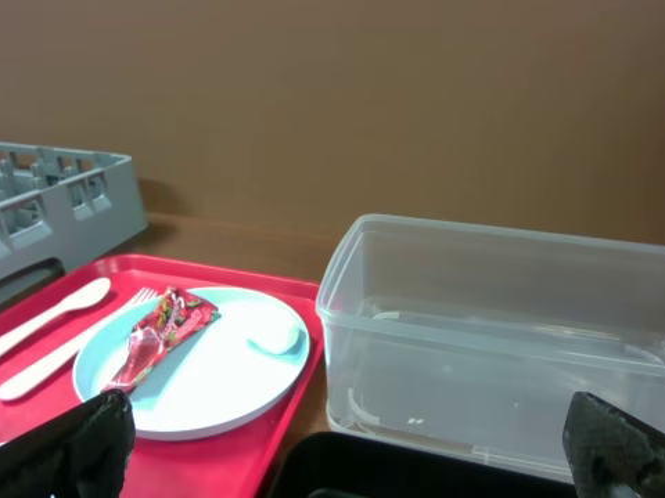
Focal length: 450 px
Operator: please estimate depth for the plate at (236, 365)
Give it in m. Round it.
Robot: 0.38
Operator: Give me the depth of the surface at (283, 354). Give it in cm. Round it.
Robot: 39
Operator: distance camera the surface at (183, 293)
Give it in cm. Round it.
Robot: 44
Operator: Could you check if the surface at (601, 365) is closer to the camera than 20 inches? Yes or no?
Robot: yes
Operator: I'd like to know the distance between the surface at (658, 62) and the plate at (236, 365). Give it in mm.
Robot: 533
